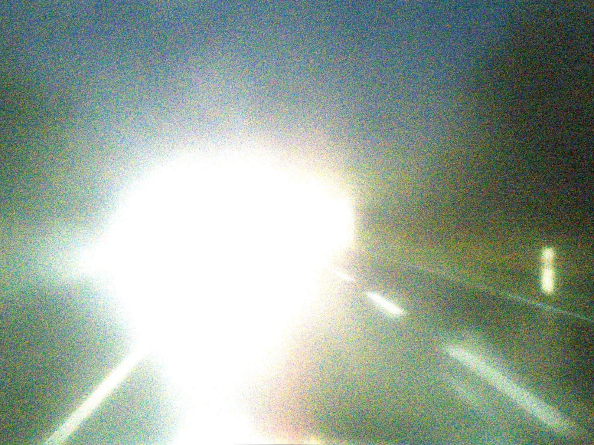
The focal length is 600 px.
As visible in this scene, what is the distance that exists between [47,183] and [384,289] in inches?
1195

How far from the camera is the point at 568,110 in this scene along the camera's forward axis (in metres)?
22.5

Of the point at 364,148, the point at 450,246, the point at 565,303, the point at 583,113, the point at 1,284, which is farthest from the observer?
the point at 364,148

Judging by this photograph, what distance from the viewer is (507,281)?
14.5 m

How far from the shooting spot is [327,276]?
188 ft

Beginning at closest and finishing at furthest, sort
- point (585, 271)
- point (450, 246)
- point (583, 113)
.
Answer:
1. point (585, 271)
2. point (583, 113)
3. point (450, 246)

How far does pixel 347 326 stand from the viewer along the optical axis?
873 centimetres

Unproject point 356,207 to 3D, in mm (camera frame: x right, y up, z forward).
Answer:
(5684, 1320, 57370)

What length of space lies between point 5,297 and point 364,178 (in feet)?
155

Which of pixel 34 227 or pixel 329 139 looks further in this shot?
pixel 329 139

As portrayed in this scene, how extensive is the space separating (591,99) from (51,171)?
105 feet

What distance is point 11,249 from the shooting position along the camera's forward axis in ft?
95.6

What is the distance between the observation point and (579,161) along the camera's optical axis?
2132cm

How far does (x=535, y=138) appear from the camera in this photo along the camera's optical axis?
23.6 metres

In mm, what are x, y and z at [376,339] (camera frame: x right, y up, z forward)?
(1052, -1488, 7996)

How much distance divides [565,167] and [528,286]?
9663mm

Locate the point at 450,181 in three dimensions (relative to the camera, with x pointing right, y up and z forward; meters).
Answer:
(10.05, 2.55, 39.50)

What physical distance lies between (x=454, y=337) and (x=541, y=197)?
21.7 metres

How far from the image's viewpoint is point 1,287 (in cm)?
1403

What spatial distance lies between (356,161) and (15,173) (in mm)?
32245

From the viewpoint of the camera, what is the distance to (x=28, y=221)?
35.2 metres

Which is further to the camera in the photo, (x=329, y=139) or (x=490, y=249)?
(x=329, y=139)

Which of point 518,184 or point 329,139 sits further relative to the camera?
point 329,139
